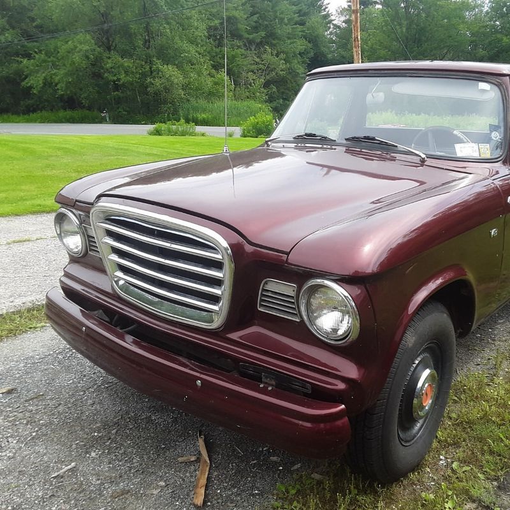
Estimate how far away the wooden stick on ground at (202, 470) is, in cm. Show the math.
Opposite edges: (202, 434), (196, 507)
Actual size ≈ 34.1 cm
Apparent size = √((202 - 196)² + (507 - 434)²) = 73 px
Focal length ≈ 530 px
Depth = focal length × actual size / apparent size = 530 × 34.1 / 73 = 247.6 cm
